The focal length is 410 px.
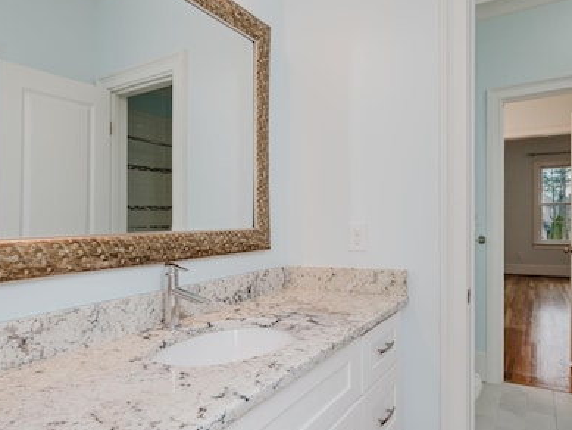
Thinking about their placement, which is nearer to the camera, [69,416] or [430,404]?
[69,416]

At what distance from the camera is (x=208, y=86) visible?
148 centimetres

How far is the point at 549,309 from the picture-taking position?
4.83 metres

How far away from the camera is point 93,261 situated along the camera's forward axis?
106cm

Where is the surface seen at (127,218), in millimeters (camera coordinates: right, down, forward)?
(-441, 14, 1192)

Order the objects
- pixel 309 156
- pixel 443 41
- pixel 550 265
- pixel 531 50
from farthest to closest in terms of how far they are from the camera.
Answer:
pixel 550 265 → pixel 531 50 → pixel 309 156 → pixel 443 41

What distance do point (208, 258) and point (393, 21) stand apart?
115 cm

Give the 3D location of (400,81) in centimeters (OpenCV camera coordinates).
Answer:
(45, -51, 159)

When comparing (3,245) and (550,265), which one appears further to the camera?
(550,265)

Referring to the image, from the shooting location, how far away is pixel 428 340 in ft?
4.93

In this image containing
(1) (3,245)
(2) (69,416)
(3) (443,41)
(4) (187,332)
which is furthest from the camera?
(3) (443,41)

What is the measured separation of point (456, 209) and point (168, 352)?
1061mm

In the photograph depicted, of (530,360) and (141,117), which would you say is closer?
(141,117)

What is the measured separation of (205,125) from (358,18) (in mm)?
788

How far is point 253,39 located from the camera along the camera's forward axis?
5.48 ft

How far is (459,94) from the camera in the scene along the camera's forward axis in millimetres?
1460

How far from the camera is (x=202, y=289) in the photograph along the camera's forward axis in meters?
1.38

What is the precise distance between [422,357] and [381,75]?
1102 millimetres

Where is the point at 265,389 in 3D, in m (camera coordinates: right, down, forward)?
(-0.04, 0.32, 0.74)

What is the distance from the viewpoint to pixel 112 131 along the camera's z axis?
1.17 meters

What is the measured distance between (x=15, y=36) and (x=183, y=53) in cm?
51

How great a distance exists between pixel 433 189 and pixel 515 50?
1.91m

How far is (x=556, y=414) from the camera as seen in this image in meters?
2.27
